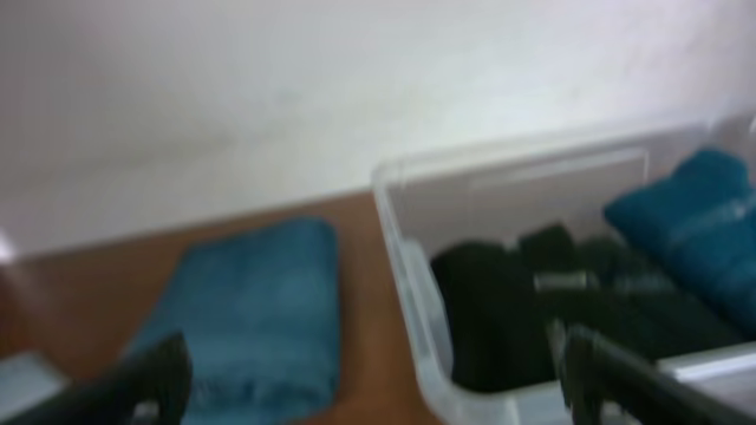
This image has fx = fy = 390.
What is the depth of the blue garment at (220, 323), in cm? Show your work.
Physical span ≈ 17.6 cm
Edges: (145, 326), (338, 319)
Span in the image = √((338 - 145)² + (326 - 319)²) = 193 px
Distance = focal length · physical span / span in the image = 390 · 17.6 / 193 = 35.6 cm
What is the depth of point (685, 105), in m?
0.66
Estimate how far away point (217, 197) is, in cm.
63.5
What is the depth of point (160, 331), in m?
0.34
